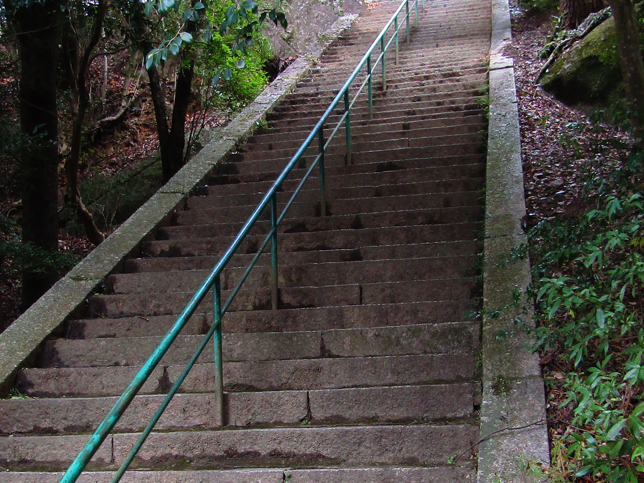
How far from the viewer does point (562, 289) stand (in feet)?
14.6

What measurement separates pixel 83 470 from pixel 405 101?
8.45m

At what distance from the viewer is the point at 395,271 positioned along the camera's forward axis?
6074 millimetres

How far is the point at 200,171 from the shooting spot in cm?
888

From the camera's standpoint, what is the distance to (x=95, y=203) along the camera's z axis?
500 inches

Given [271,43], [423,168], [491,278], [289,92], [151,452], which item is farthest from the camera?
[271,43]

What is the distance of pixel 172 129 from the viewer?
41.2ft

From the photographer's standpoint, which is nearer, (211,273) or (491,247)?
(211,273)

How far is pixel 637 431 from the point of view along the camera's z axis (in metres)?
3.29

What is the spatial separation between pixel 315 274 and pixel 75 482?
291 centimetres

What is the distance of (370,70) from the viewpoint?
1084 cm

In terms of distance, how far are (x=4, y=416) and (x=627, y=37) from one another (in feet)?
17.7

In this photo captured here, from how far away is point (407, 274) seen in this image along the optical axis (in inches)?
238

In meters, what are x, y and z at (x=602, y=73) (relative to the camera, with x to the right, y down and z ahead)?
(3.30, -1.95, 9.98)

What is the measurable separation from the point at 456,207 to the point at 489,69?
5.43 meters

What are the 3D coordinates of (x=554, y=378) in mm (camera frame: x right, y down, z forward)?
(1192, 708, 4170)

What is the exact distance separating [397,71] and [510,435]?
10331 millimetres

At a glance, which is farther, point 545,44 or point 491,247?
point 545,44

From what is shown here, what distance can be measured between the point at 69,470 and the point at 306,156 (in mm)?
6655

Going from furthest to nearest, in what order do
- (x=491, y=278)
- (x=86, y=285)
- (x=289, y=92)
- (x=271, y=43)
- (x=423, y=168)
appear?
(x=271, y=43) → (x=289, y=92) → (x=423, y=168) → (x=86, y=285) → (x=491, y=278)

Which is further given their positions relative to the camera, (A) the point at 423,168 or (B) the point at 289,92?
(B) the point at 289,92

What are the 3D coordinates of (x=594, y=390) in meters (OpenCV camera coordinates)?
(1.26, 0.70, 3.76)

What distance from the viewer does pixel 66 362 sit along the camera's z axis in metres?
5.51
